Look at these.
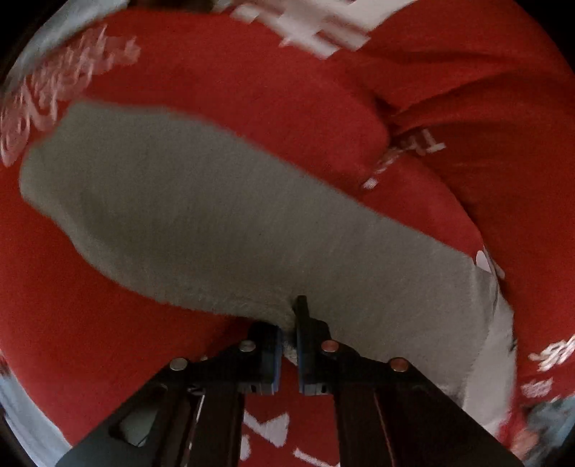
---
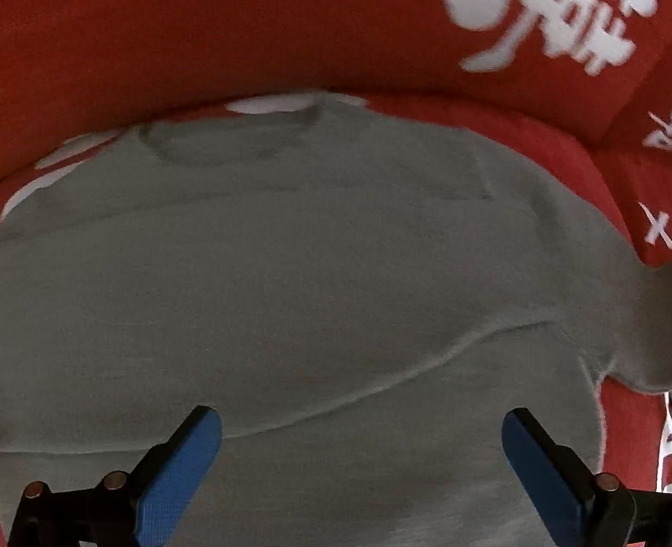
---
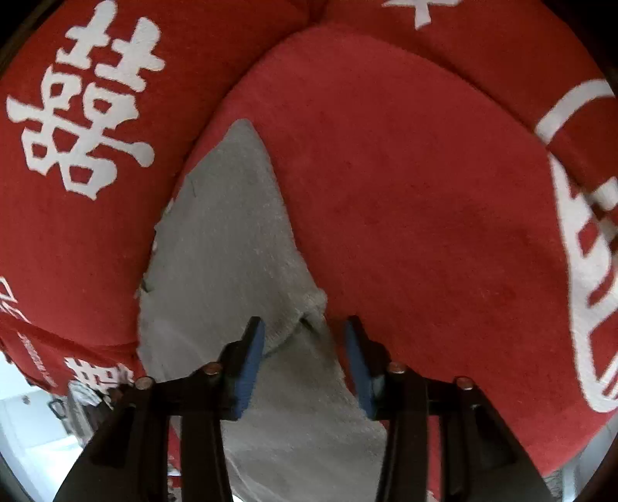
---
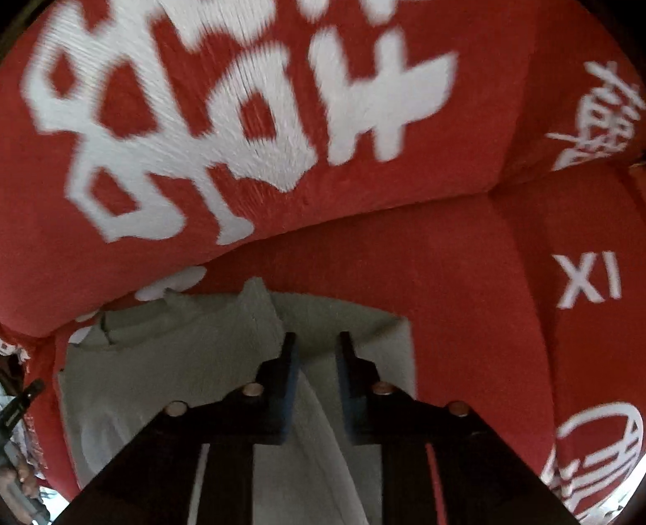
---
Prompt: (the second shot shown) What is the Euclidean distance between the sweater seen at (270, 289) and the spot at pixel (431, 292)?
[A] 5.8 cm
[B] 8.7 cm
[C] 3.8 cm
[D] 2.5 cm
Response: B

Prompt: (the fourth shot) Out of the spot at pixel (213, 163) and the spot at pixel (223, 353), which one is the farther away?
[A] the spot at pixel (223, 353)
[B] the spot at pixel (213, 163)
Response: A

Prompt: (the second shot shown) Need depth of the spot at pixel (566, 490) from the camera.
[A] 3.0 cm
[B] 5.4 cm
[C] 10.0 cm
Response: B

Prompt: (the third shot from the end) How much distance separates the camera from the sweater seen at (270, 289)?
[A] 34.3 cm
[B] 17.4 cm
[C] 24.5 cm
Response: B

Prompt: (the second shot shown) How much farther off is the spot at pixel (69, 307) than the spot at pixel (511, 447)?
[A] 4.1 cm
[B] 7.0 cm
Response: B

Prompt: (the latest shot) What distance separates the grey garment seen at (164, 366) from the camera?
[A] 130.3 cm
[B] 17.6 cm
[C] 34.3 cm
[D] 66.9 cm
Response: B

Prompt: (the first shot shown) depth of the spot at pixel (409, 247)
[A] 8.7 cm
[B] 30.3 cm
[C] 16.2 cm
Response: C

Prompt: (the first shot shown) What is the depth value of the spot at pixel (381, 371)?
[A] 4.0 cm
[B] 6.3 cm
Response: B

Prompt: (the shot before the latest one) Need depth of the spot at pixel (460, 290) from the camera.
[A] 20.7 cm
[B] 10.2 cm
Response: B

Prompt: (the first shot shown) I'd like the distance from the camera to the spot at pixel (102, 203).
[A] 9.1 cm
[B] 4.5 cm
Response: A

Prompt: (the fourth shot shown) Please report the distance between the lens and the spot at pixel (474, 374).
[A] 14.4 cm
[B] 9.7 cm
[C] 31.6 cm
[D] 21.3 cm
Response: A

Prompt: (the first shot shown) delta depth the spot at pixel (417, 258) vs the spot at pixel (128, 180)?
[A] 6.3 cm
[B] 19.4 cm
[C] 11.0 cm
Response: A

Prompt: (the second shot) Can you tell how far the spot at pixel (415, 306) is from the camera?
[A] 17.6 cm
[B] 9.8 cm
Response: A

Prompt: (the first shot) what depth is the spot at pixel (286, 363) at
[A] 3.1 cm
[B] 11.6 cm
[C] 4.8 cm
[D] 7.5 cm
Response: B

